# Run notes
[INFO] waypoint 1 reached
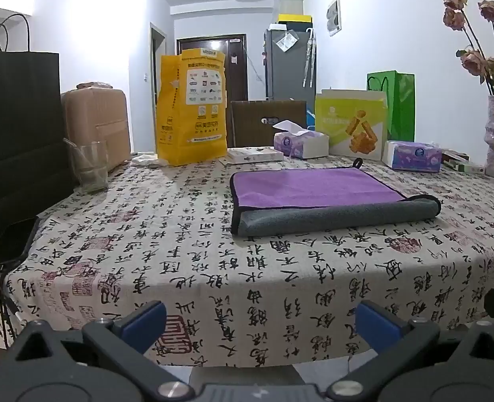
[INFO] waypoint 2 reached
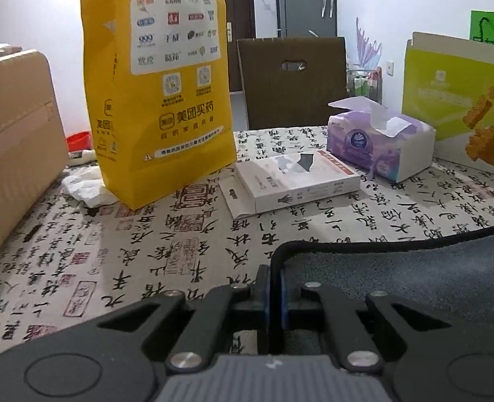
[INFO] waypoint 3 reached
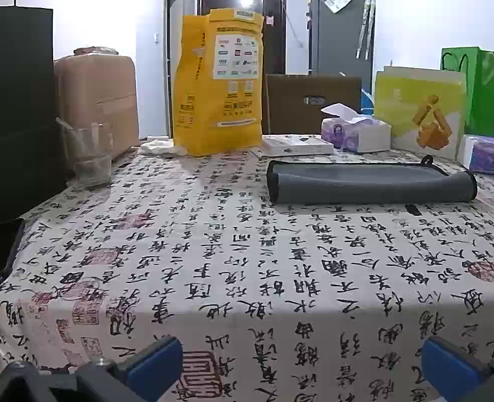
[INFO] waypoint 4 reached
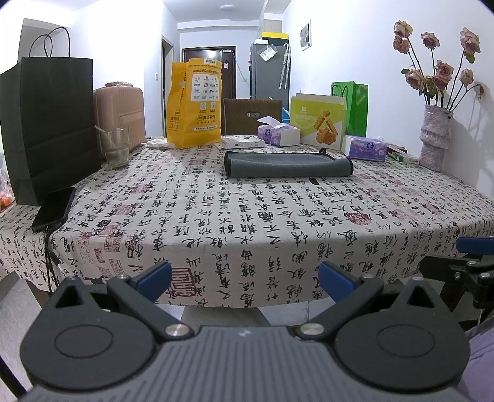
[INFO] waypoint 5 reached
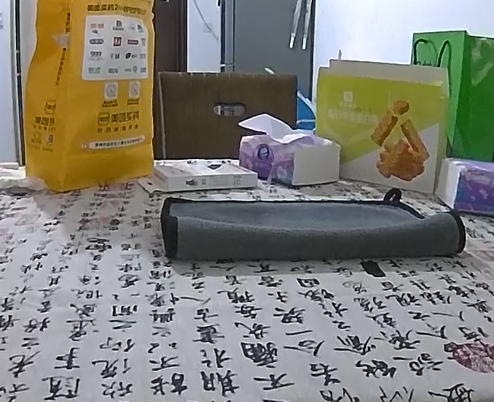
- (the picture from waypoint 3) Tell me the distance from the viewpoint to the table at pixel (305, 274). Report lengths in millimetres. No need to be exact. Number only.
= 304
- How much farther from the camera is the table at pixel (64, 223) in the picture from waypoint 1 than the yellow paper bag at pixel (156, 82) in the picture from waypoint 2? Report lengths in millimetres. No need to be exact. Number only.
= 127
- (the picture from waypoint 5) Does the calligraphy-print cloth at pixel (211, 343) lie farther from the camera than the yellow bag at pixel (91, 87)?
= No.
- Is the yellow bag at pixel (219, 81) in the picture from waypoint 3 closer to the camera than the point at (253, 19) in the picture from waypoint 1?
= Yes.
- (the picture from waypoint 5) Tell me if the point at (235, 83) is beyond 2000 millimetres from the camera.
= No.
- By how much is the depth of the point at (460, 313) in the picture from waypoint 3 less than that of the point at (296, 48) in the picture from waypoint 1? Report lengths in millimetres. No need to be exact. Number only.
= 2788
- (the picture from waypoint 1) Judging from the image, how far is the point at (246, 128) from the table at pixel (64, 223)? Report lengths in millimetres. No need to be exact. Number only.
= 1190
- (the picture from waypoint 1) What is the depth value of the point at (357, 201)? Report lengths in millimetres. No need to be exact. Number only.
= 431
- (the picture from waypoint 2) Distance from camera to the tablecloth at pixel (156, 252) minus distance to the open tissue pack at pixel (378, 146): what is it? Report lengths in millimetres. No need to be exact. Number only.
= -63
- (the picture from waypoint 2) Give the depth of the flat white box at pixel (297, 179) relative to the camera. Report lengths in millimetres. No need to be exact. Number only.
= 333
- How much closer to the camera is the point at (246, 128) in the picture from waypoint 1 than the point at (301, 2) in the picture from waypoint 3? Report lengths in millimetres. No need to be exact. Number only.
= 2915
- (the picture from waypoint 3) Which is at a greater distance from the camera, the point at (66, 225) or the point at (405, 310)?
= point at (66, 225)
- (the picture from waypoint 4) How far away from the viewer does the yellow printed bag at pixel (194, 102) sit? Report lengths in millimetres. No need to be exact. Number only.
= 664
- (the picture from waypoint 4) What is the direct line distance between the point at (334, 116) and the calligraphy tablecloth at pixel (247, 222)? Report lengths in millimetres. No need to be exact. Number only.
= 606
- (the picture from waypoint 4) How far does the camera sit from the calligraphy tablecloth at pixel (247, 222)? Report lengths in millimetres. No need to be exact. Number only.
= 306
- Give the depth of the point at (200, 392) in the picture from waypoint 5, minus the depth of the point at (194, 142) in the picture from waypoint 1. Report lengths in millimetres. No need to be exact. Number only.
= -482
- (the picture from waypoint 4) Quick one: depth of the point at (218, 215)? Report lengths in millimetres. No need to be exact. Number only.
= 324
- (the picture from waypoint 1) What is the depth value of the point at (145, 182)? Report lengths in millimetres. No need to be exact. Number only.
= 611
